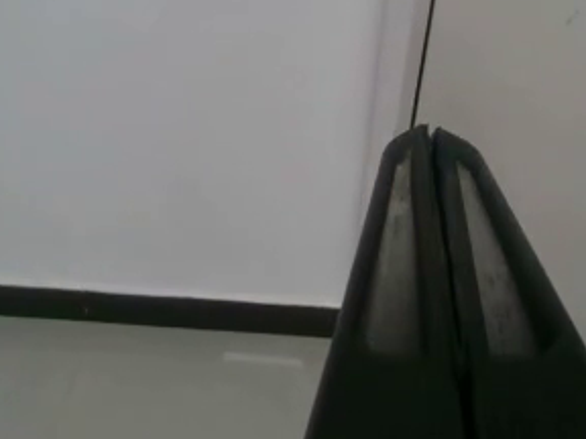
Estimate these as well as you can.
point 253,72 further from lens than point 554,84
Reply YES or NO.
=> YES.
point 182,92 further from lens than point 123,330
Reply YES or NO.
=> NO.
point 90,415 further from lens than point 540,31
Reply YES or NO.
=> YES.
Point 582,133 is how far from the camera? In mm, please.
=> Roughly 469 mm.
